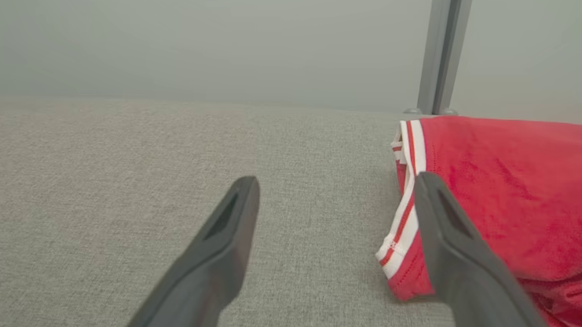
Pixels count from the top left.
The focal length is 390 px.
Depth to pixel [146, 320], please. 2.8 in
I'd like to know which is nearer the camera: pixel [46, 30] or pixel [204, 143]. pixel [204, 143]
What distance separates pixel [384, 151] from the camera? 13.6 in
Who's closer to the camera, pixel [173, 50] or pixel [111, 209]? pixel [111, 209]
